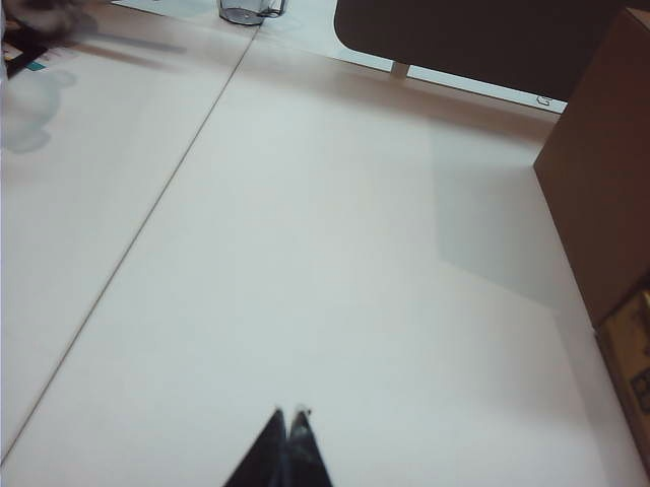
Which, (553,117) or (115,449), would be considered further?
(553,117)

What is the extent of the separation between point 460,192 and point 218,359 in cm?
30.1

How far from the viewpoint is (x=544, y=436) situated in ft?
0.95

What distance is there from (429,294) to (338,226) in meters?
0.10

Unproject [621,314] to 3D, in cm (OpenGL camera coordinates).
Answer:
(20.9, -5.0, -33.7)

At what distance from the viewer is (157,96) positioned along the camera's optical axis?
480mm

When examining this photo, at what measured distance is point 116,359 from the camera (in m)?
0.27

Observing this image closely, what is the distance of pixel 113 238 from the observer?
0.33 m

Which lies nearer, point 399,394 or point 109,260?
point 399,394

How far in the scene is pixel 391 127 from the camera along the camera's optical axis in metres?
0.54

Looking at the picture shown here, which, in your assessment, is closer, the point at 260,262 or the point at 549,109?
the point at 260,262

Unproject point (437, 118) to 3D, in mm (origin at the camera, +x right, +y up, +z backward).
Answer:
(130, 159, -580)

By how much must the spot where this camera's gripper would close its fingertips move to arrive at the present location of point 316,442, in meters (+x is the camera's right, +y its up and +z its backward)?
(0.000, -0.072, -0.162)

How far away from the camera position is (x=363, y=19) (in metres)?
0.59

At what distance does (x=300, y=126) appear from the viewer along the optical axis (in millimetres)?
498

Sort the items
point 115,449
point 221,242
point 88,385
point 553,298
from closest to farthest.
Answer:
point 115,449, point 88,385, point 221,242, point 553,298

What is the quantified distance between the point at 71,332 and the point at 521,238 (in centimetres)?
37.2

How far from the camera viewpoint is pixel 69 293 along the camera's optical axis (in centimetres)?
29.2

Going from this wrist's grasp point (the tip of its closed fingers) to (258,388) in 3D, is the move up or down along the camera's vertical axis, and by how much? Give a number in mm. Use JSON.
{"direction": "down", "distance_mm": 47}

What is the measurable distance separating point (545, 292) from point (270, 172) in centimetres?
26.2

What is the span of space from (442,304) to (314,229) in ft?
0.39

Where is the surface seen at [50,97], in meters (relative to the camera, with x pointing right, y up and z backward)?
(-0.269, 0.140, -0.439)

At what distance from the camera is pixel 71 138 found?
0.40 m

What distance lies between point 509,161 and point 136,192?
401 mm

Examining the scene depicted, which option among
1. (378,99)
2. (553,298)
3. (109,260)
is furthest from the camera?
(378,99)

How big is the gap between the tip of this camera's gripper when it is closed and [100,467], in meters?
0.18

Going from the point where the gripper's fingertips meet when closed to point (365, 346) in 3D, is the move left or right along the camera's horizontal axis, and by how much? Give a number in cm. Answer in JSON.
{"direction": "right", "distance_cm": 3.0}
